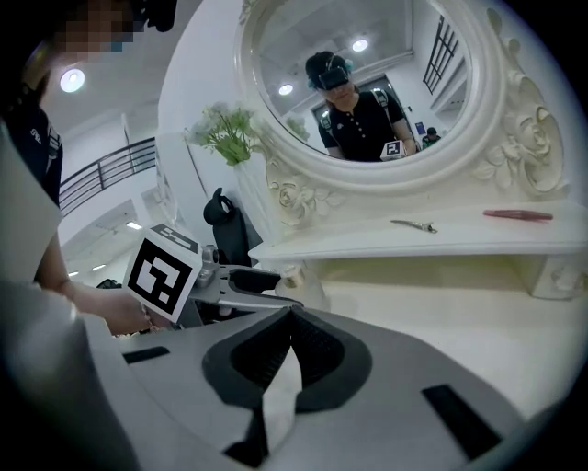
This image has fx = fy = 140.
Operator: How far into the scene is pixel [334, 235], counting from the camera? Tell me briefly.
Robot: Estimated at 0.253 metres.
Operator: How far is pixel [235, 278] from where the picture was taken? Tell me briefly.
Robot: Close to 0.191 metres.
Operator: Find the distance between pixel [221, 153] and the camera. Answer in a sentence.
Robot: I'd say 0.260 metres.
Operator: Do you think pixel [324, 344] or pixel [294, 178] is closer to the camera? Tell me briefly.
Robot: Pixel [324, 344], I think.
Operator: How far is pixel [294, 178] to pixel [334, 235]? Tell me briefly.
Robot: Best guess: 0.169 metres.
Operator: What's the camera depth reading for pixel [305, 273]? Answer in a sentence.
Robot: Its depth is about 0.189 metres.
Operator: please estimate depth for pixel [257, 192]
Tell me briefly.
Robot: Looks like 0.293 metres.
